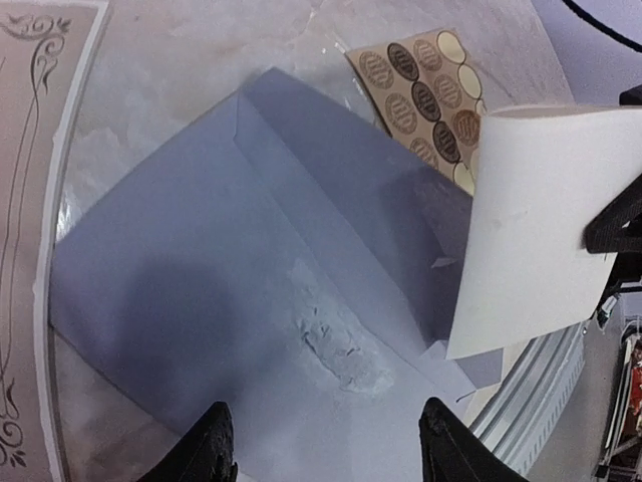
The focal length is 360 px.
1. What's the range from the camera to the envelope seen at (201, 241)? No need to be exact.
Estimated at 122mm.
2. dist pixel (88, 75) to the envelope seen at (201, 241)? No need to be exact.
Straight line: 77mm.
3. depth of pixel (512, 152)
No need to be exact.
It's roughly 94mm from the lens.
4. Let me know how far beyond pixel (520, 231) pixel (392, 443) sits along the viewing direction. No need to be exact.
That's about 48mm.
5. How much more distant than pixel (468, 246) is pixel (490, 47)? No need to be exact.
By about 149mm.
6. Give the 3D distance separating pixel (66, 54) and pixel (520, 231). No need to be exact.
My estimate is 181mm.
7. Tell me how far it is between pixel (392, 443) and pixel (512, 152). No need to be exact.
Somewhere around 150mm.
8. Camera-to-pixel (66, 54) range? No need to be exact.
95mm from the camera.
